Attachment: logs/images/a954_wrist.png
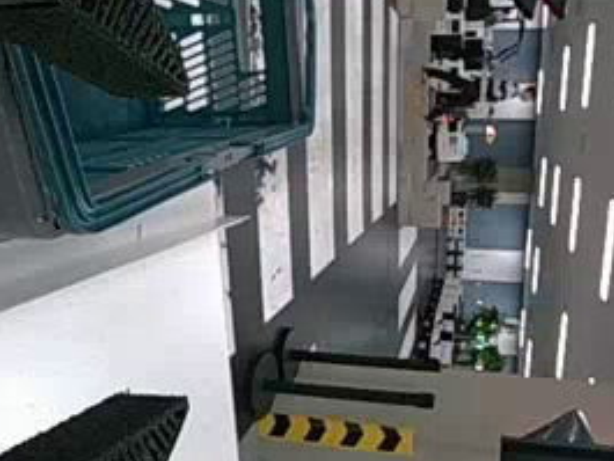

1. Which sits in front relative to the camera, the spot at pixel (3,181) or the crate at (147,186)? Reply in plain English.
That's the spot at pixel (3,181).
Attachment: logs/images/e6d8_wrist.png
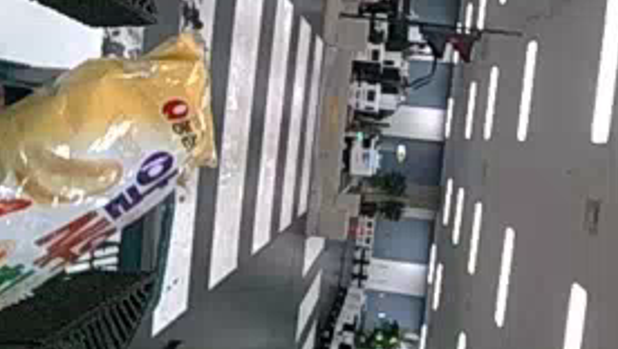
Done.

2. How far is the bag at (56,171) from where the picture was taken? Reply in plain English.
The camera is 0.26 meters from the bag at (56,171).
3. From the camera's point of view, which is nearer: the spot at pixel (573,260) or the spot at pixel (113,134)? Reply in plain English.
That's the spot at pixel (113,134).
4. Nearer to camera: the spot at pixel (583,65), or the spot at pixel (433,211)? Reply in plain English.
The spot at pixel (583,65), it seems.
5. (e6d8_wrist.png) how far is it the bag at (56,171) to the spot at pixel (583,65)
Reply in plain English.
Best guess: 4.89 meters.
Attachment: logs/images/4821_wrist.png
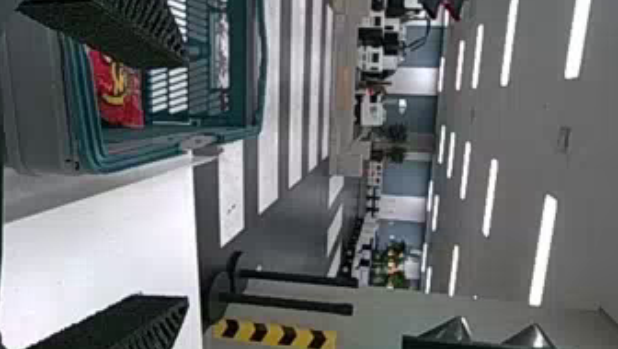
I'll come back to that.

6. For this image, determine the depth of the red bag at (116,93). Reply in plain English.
The depth is 0.41 meters.
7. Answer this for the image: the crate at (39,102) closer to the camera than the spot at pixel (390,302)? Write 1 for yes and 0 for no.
1
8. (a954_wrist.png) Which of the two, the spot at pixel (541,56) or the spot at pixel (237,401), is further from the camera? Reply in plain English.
The spot at pixel (541,56) is deeper.
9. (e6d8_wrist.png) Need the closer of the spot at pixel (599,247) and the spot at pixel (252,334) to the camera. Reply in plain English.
The spot at pixel (599,247) is nearer.
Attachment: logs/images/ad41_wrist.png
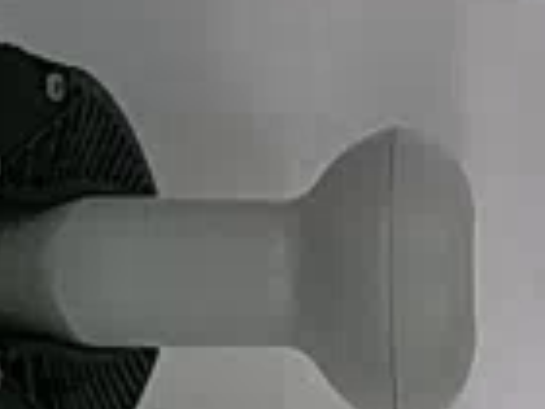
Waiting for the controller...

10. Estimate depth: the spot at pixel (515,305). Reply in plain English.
0.30 meters, roughly.
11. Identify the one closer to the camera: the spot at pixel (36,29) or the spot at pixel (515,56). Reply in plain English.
The spot at pixel (36,29) is nearer the lens.
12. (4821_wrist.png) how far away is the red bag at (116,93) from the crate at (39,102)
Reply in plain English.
About 0.20 meters, straight-line.
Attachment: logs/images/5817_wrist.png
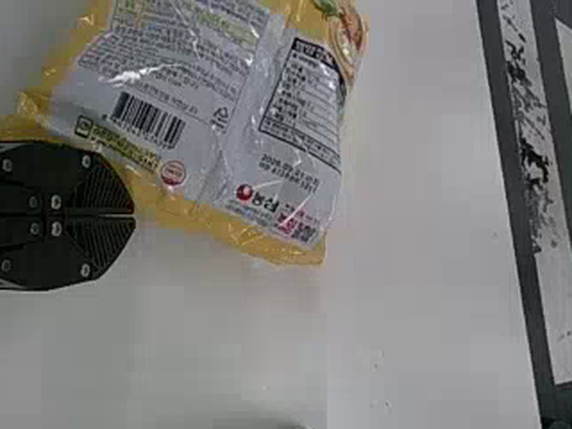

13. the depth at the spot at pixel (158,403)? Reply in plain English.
0.21 meters from the camera.
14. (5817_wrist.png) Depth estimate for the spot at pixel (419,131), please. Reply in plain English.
About 0.39 meters from the camera.
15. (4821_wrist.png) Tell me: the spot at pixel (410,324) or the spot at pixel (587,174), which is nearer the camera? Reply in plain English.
Pretty sure it's the spot at pixel (410,324).
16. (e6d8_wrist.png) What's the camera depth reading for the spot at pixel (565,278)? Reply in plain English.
Depth: 4.15 meters.
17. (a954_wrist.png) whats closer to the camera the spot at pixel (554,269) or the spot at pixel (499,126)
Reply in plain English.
The spot at pixel (554,269) is nearer the lens.
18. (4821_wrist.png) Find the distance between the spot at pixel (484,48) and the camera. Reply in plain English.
That's 7.46 meters.
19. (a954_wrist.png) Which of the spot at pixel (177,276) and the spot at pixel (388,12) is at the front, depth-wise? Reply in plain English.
The spot at pixel (177,276) is the nearer one.
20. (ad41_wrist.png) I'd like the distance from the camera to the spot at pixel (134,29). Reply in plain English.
Roughly 0.27 meters.
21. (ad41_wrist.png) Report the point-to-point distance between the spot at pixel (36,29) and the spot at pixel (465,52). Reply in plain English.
Close to 0.14 meters.
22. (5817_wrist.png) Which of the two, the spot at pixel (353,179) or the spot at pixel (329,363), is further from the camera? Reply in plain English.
The spot at pixel (353,179), by depth.
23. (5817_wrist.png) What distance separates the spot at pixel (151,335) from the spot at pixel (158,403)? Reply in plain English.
Roughly 0.04 meters in a straight line.
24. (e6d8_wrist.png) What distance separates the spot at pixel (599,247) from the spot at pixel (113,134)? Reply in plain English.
Around 4.04 meters, point to point.
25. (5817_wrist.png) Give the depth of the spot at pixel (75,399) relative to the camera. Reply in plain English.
0.19 meters.
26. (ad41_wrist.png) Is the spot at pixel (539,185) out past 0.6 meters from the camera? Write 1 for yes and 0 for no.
0
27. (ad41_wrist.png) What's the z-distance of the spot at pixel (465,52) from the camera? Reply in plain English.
0.30 meters from the camera.
